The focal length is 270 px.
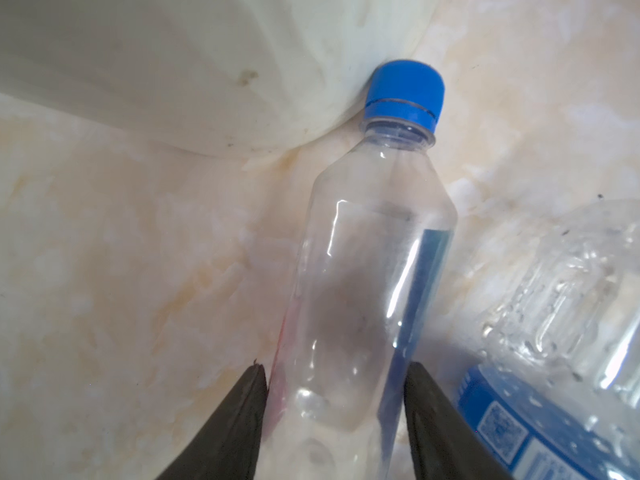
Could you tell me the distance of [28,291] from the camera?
0.18m

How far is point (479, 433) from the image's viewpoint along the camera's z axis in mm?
87

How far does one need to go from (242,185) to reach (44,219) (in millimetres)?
135

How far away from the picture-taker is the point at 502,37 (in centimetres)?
12.1

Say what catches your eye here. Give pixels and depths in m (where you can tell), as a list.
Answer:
- square code [501, 427]: 0.083 m
- blue-capped clear bottle [371, 265]

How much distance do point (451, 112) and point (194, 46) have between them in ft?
0.39

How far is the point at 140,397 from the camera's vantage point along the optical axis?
16.9cm

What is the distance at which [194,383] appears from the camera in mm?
161

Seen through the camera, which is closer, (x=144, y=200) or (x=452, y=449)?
(x=452, y=449)

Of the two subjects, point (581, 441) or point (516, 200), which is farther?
point (516, 200)

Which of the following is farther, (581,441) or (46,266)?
(46,266)

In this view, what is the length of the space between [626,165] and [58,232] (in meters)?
0.31

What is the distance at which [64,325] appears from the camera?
0.18 metres

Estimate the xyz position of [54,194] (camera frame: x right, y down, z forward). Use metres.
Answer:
(-0.166, -0.027, 0.176)

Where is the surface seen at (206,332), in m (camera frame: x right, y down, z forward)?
(-0.064, 0.049, 0.159)

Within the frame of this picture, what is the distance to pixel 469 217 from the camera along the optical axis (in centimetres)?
12.8

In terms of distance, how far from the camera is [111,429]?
17.3 cm

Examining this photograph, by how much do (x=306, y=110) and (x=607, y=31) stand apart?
5.66 inches
